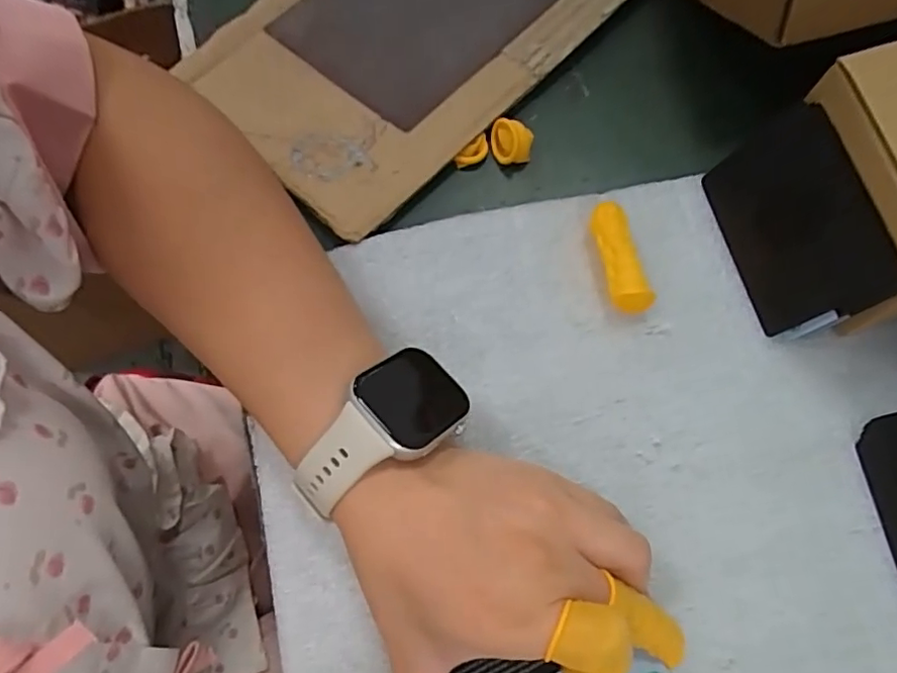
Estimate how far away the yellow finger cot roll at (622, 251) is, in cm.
26.0
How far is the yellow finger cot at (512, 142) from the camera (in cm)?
27.8
